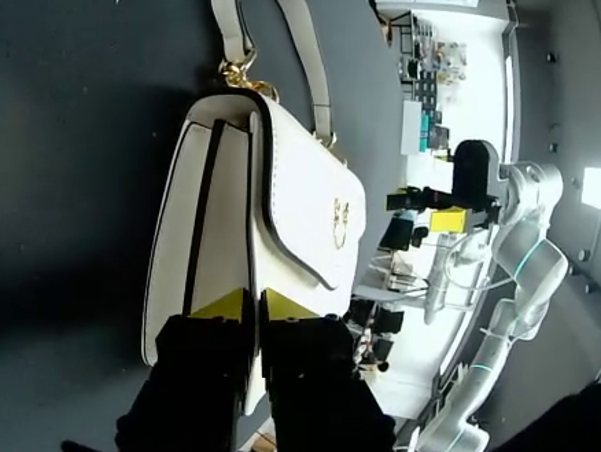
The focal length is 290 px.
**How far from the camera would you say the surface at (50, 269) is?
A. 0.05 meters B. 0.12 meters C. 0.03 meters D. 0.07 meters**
D. 0.07 meters

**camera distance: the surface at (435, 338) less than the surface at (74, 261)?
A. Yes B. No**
B. No

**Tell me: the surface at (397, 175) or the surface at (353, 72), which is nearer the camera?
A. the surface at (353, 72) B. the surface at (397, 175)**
A. the surface at (353, 72)

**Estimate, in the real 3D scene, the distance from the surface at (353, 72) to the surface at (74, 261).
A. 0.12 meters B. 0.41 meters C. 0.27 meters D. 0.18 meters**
B. 0.41 meters

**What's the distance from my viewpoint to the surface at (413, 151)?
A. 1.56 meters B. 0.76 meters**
A. 1.56 meters

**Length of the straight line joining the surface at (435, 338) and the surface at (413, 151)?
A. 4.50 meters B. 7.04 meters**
A. 4.50 meters

